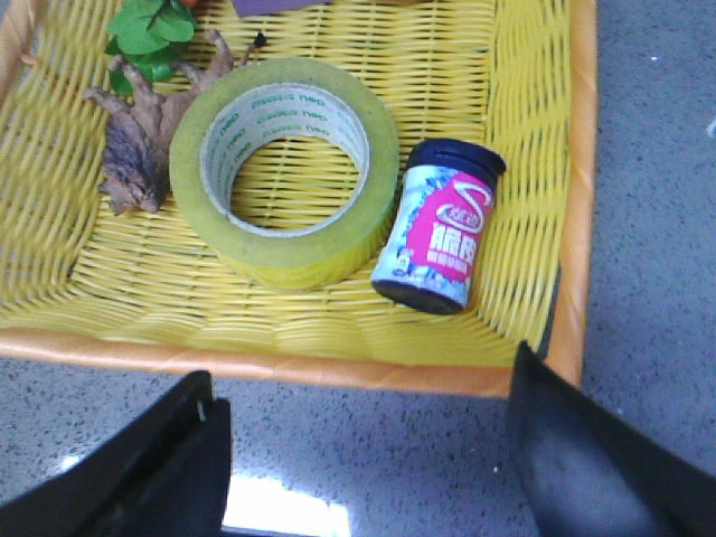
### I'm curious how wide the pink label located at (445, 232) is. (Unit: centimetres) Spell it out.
three centimetres

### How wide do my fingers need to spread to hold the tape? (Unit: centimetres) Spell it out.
eleven centimetres

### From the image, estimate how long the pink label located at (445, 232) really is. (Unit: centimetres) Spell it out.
five centimetres

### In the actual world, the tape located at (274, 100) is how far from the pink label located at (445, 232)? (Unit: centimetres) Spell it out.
eleven centimetres

